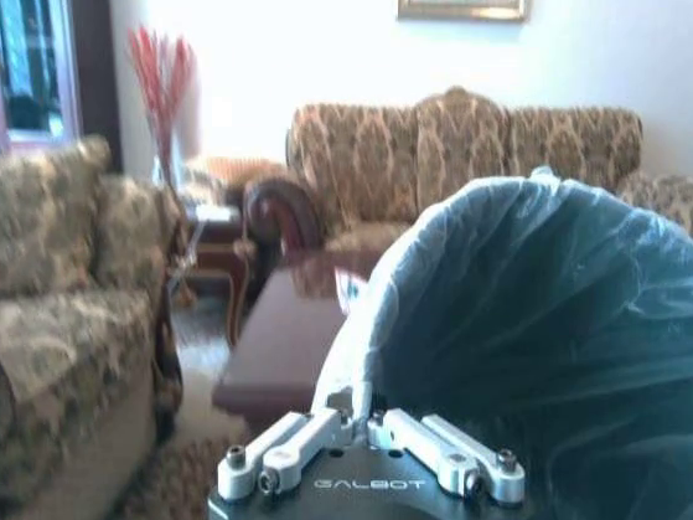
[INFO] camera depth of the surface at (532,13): 2.554 m.
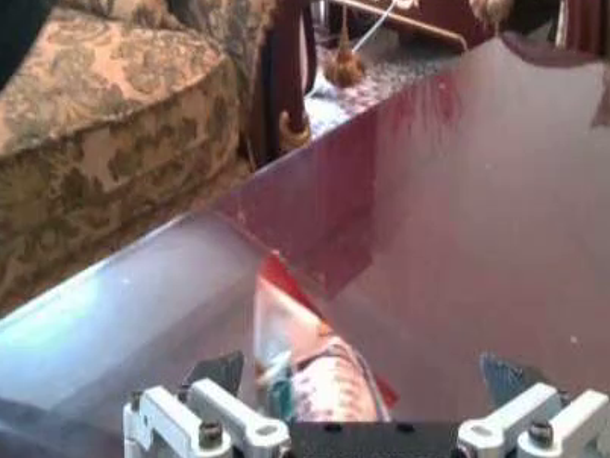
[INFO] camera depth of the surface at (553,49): 0.645 m.
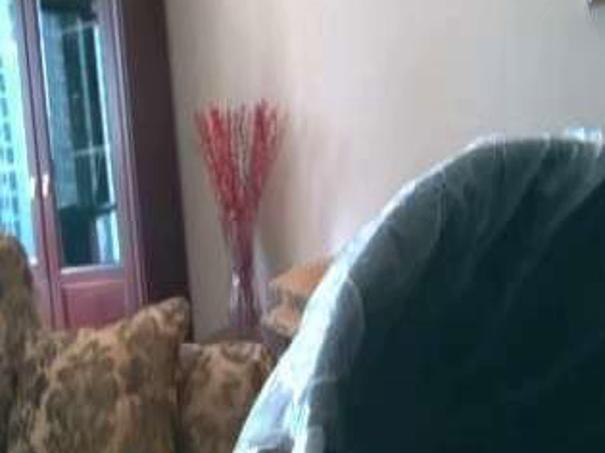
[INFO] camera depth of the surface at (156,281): 2.688 m.
